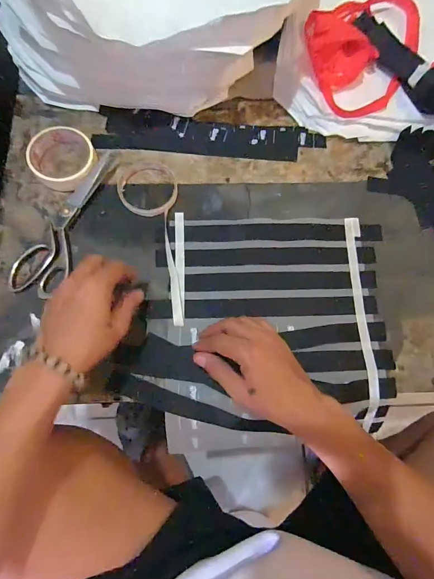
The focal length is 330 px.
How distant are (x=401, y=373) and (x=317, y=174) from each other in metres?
0.303

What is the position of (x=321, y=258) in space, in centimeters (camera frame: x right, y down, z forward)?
(14.9, -4.4, 46.5)

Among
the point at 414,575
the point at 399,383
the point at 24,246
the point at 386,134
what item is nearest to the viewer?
the point at 414,575

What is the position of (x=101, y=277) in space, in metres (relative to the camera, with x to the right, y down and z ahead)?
(-0.120, -0.012, 0.348)

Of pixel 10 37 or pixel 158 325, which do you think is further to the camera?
pixel 10 37

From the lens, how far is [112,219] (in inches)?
18.44

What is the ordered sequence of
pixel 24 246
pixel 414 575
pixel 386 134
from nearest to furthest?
pixel 414 575 → pixel 24 246 → pixel 386 134

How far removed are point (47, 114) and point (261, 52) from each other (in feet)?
1.140

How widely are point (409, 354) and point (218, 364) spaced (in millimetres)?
248

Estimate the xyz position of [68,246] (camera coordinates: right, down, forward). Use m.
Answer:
(-0.200, -0.057, 0.456)

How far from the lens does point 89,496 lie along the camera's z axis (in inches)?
14.57

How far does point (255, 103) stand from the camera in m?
0.534

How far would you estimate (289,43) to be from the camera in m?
0.516

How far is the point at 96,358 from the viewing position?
322 millimetres

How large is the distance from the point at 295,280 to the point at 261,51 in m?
0.374

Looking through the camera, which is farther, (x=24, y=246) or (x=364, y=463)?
(x=24, y=246)

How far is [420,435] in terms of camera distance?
437 mm

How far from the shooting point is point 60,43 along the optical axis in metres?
0.473

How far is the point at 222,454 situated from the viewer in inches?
28.77

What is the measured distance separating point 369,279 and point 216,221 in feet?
0.744

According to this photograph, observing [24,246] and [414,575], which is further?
[24,246]

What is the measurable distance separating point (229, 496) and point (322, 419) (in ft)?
1.653

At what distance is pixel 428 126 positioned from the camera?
489 mm
